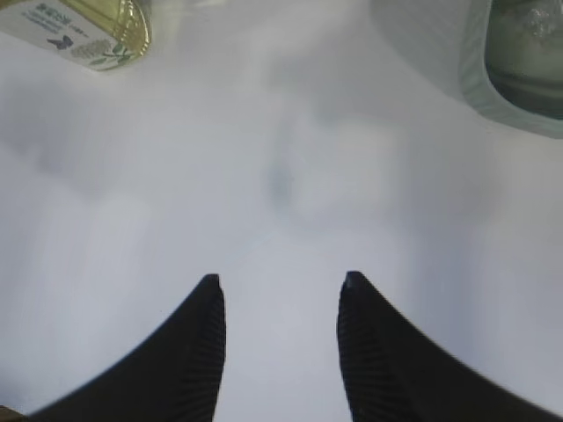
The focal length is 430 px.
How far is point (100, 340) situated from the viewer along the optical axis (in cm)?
36.6

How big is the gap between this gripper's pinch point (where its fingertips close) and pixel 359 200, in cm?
22.3

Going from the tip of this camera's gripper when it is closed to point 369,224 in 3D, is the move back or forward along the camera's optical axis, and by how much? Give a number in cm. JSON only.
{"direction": "forward", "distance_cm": 21.3}

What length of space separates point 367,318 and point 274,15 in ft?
0.983

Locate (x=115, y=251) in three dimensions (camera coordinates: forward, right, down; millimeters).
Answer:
(363, -140, 48)

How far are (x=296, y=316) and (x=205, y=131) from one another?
0.543ft

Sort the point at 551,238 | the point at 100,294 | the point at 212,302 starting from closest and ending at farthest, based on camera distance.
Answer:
1. the point at 212,302
2. the point at 551,238
3. the point at 100,294

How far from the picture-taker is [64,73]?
1.200 feet

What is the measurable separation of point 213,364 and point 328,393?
0.890 ft

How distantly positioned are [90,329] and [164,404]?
347 millimetres

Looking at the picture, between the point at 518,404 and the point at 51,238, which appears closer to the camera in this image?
the point at 518,404

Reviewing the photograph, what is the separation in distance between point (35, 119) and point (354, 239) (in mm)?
286

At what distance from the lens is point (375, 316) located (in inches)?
3.62

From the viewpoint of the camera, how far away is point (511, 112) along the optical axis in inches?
10.00

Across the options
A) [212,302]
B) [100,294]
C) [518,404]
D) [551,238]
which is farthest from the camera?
[100,294]

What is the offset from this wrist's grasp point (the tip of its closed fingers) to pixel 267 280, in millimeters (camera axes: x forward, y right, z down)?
(225, -11, 43)

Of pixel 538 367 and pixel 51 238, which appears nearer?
pixel 538 367

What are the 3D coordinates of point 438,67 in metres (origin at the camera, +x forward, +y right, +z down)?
(0.323, 0.115, -0.095)

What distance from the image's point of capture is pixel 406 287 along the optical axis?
33.1 cm

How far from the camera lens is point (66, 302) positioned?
370mm

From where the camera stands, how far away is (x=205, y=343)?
94 mm

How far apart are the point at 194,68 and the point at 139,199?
0.383 feet

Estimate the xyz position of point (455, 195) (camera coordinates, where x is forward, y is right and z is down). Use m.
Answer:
(0.325, 0.129, 0.001)

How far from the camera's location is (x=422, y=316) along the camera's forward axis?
0.330 meters

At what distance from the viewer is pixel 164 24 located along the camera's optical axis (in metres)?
0.352

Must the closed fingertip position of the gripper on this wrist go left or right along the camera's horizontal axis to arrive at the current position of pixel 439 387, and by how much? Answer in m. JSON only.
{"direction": "right", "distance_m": 0.025}

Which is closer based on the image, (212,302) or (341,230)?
(212,302)
